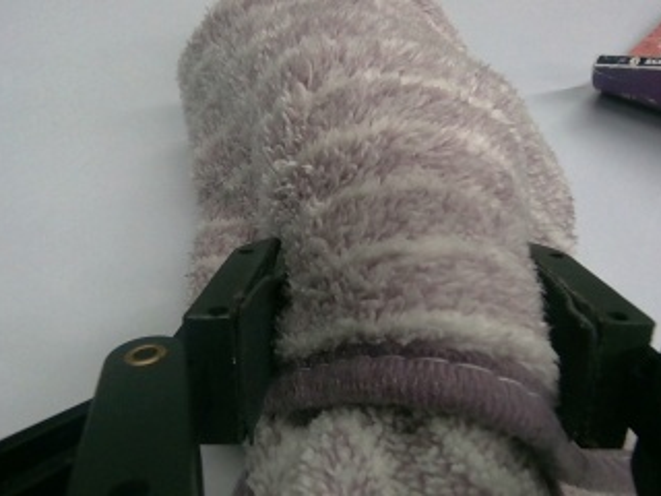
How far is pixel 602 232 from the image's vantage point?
16.6cm

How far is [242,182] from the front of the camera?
0.364 ft

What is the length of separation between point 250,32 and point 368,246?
0.078 m

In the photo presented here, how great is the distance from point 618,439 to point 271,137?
3.27 inches

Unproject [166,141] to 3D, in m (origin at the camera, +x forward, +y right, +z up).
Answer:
(0.177, -0.064, 0.041)

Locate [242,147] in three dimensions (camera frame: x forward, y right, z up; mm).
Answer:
(112, -22, 25)

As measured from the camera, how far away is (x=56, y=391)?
127 mm

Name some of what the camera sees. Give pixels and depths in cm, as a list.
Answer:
- cloth (399,207): 7.6 cm

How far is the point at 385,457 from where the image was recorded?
0.062m

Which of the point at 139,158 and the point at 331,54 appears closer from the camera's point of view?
the point at 331,54

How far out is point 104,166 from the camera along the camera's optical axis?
169 millimetres

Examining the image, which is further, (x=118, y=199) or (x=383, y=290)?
(x=118, y=199)

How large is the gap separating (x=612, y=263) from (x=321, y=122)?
0.426ft

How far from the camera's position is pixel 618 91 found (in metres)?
0.195

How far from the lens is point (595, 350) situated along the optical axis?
6.8 centimetres

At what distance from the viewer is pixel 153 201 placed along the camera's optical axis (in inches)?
6.39

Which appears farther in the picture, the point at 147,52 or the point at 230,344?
the point at 147,52

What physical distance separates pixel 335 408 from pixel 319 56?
0.072 m
